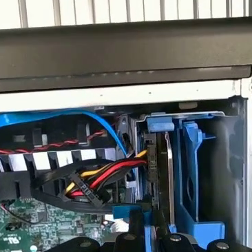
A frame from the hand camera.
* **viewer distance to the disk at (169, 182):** 18.6cm
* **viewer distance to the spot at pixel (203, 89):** 16.2cm
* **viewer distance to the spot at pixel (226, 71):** 16.2cm
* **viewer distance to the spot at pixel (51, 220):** 31.9cm
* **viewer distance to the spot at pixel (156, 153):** 17.6cm
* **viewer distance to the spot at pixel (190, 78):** 16.1cm
